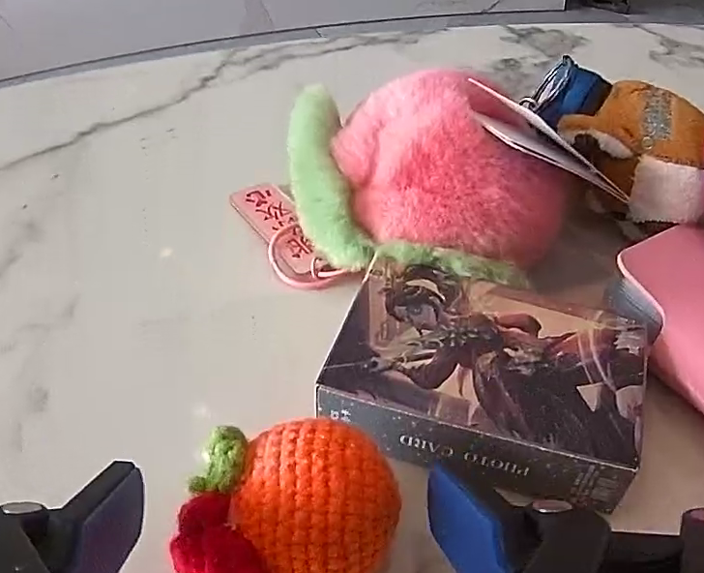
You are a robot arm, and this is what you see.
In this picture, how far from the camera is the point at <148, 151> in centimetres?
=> 30.8 cm
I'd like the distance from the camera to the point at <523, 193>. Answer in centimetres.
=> 21.2 cm
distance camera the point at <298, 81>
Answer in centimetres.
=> 36.1 cm
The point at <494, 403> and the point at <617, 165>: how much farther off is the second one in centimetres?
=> 5.9 cm
